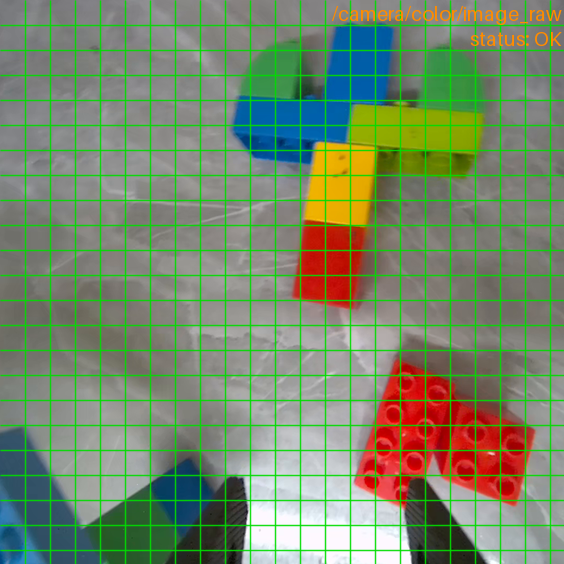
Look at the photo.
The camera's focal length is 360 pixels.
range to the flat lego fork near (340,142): 18.3 centimeters
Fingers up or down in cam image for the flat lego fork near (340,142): up
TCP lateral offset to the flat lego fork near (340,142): 0.7 centimeters right
